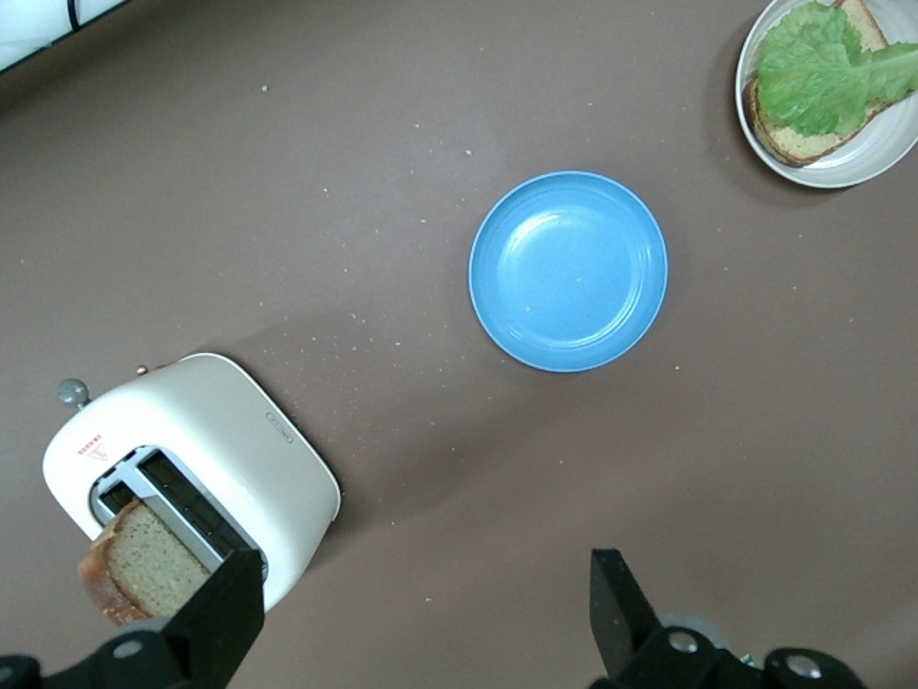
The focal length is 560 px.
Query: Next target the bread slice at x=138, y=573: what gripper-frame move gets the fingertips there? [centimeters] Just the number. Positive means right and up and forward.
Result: -22.6, -11.9, +22.5
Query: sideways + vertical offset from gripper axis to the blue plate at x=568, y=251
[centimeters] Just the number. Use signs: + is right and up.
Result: +11.6, +12.7
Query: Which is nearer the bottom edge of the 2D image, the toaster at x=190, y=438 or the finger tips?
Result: the finger tips
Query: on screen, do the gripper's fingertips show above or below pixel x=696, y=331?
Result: below
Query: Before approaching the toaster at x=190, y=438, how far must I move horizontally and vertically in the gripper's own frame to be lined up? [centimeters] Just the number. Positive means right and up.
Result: -20.6, -3.1
